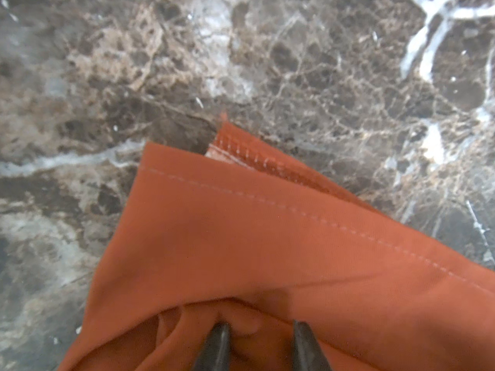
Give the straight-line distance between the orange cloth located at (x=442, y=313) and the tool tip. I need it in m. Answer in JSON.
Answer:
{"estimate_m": 0.079}
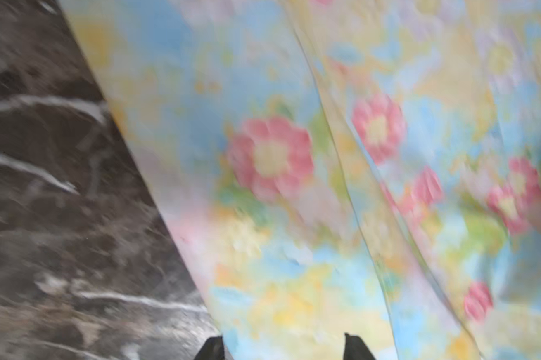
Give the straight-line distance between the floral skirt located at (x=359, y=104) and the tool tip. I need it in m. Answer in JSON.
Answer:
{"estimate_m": 0.158}
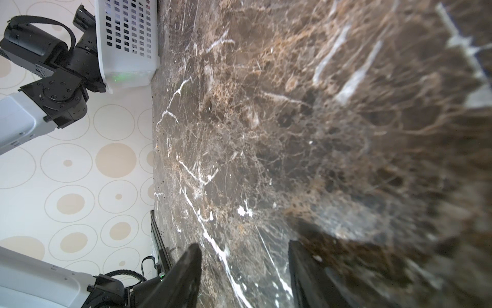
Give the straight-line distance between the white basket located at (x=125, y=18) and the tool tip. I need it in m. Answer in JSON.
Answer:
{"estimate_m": 0.449}
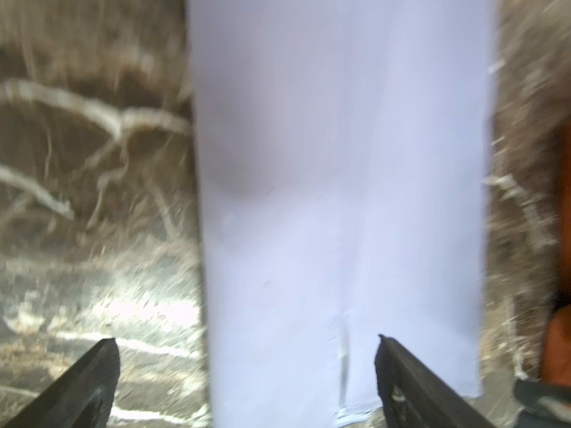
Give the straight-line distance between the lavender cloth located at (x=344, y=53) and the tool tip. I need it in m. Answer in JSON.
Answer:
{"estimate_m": 0.162}
